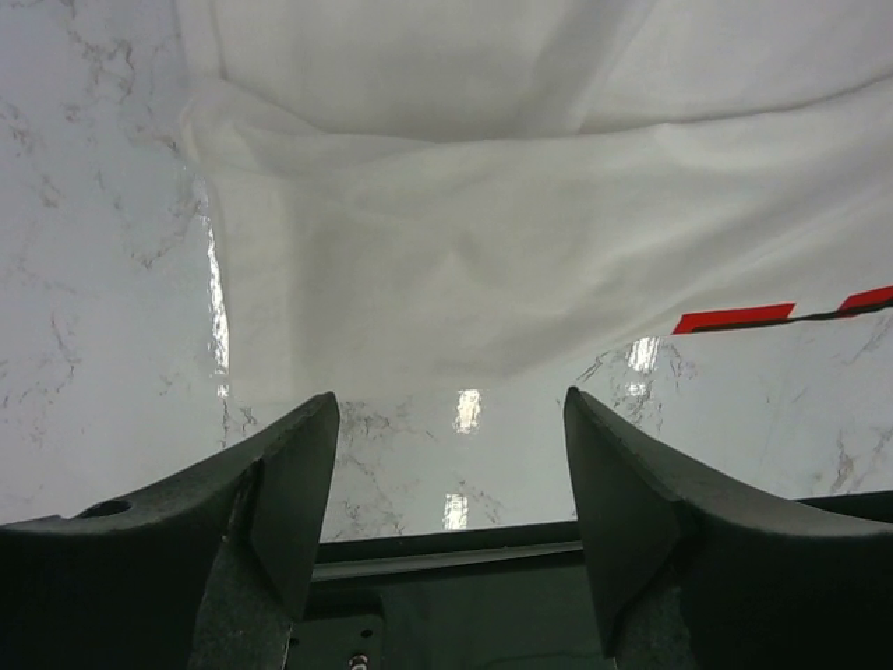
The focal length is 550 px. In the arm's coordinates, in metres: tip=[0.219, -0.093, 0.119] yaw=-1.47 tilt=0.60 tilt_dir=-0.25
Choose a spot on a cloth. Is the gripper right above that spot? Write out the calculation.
Cloth: pixel (469, 194)
Going straight down, the gripper lands at: (395, 303)
Offset right in the image ≈ 0.035 m
Offset up in the image ≈ 0.049 m
Image right, in the arm's axes = (cos(yaw), sin(yaw)) = (cos(-1.47), sin(-1.47)) = (0.101, -0.995)
Image up, in the arm's axes = (-sin(yaw), cos(yaw)) = (0.995, 0.101)
Move = offset right × image right + offset up × image up = 0.035 × (0.101, -0.995) + 0.049 × (0.995, 0.101) = (0.052, -0.030) m
New position = tip + move = (0.219, -0.093) + (0.052, -0.030) = (0.271, -0.123) m
Length of the move = √(0.052² + (-0.030)²) = 0.060 m
Lined up (within 0.02 m)? 0.060 ≥ 0.02, so no
